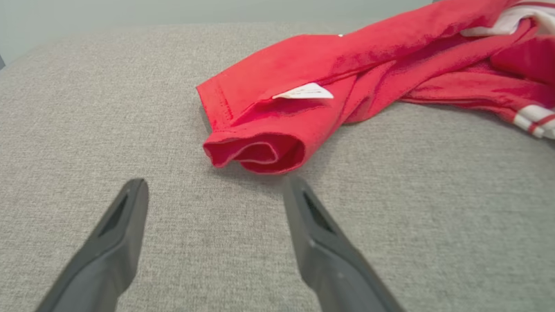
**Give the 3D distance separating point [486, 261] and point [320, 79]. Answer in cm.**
Approximately 12.5 cm.

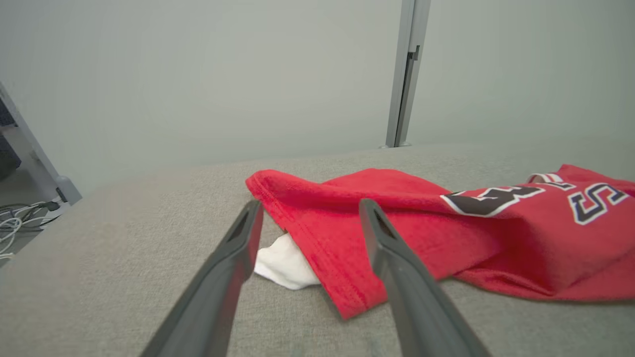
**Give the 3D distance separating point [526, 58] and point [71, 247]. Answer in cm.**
Approximately 100.1 cm.

